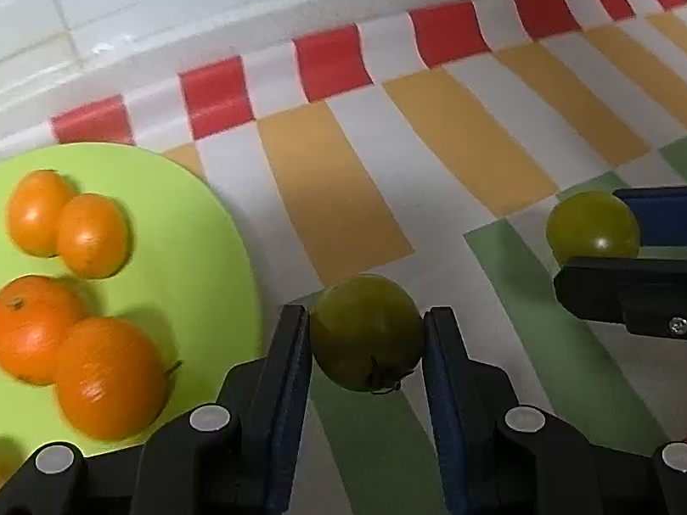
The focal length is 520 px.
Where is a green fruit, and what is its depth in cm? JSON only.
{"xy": [367, 331], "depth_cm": 11.3}
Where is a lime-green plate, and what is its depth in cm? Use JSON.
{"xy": [169, 198], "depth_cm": 20.1}
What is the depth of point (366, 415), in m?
0.156
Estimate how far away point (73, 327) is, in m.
0.138
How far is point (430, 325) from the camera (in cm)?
11.6
